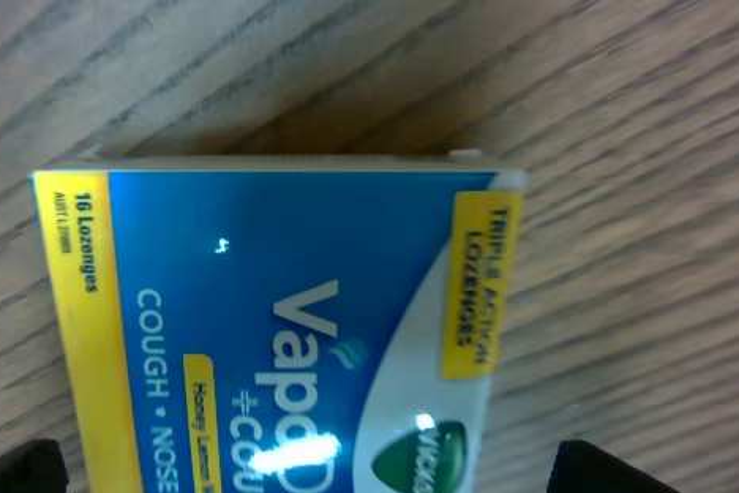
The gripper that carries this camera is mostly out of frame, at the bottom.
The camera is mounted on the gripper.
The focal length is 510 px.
- claw alignment to the blue lozenge box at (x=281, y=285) (millimeters; count right and up as positive): (-3, +34)
- forward distance from the jaw tips along the gripper's pointing direction to the blue lozenge box (millimeters): 8
